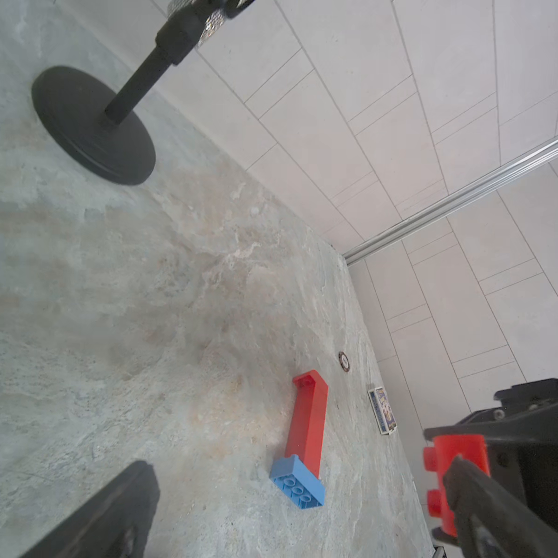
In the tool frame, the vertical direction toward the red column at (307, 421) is down.
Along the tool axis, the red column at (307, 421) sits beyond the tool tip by 8.2 in.
